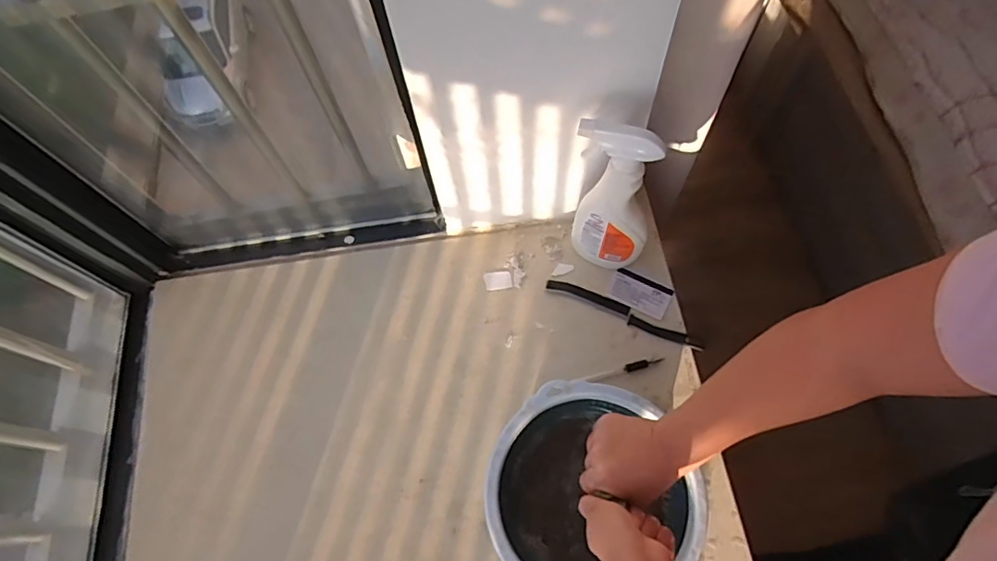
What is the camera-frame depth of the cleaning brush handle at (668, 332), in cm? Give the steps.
Edge pixels: (627, 318), (703, 347)
True span parallel to the image plane ≈ 11.2 cm
Apparent span = √((703 − 627)² + (347 − 318)²) = 81 px
Focal length ≈ 540 px
Distance = focal length × true span / apparent span = 540 × 11.2 / 81 = 74.7 cm
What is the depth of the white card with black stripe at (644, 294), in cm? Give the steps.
Edge pixels: (611, 281), (668, 307)
True span parallel to the image plane ≈ 8.9 cm
Apparent span = √((668 − 611)² + (307 − 281)²) = 63 px
Distance = focal length × true span / apparent span = 540 × 8.9 / 63 = 76.3 cm
